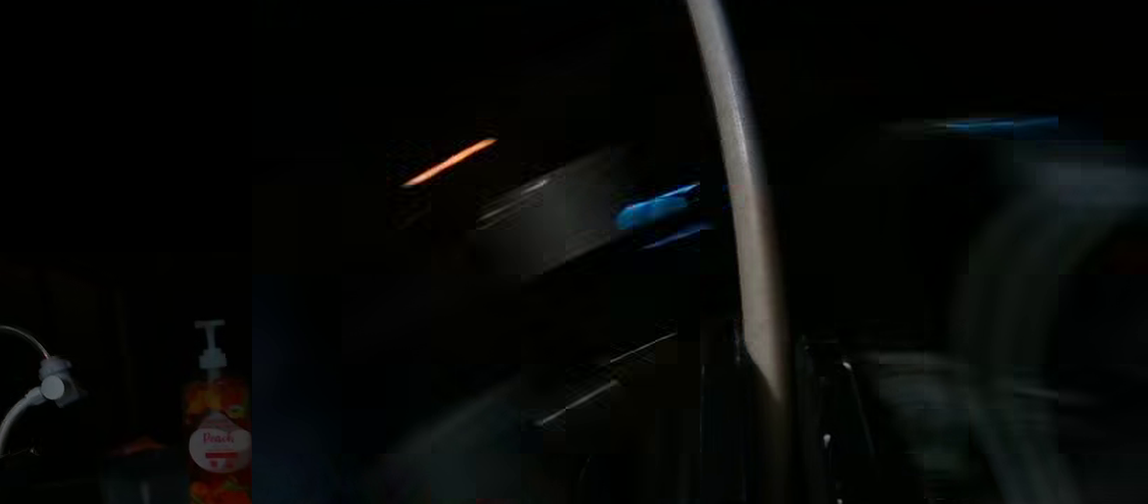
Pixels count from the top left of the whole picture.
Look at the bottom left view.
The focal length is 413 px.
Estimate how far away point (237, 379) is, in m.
0.486
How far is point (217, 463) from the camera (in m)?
0.494
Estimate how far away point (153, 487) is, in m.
0.582
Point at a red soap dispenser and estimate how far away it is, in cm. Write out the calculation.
Location: (218, 467)
Opposite edges: (189, 430), (250, 425)
Size in pixels = √((250 − 189)² + (430 − 425)²) = 61 px
Actual size ≈ 7.3 cm
Distance from the camera = focal length × actual size / size in pixels = 413 × 7.3 / 61 = 49.4 cm
